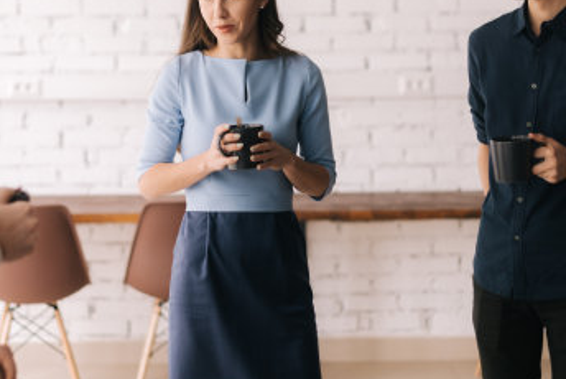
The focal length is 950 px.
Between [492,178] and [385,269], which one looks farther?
[385,269]

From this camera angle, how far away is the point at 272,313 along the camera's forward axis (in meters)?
2.24

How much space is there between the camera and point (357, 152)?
14.2 feet

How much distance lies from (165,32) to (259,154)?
2.29 meters

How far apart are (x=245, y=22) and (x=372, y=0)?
6.92 feet

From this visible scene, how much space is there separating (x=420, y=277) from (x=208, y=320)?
2332mm

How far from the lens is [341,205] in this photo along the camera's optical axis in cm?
390

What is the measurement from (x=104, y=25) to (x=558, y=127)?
2512 mm

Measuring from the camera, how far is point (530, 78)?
227cm

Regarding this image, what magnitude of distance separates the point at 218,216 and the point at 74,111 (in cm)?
221

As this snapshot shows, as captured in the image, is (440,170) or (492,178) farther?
(440,170)

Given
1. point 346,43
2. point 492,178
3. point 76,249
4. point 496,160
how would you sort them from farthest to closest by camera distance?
point 346,43, point 76,249, point 492,178, point 496,160

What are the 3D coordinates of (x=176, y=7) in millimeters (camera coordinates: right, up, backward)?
(-472, 809, -4209)

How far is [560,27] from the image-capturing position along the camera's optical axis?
88.1 inches

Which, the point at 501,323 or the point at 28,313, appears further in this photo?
the point at 28,313

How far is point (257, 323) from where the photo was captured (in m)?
2.24

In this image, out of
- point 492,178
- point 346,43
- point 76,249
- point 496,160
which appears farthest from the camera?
point 346,43

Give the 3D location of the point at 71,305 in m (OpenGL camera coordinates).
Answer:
(-0.97, -0.53, -4.36)

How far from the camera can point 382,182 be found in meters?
4.34

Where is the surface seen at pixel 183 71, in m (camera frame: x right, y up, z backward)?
(-0.24, 0.28, -2.29)

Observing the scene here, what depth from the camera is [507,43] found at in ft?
7.59

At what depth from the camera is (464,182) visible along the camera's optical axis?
4.35 m

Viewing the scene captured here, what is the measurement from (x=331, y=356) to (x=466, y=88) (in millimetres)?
1364
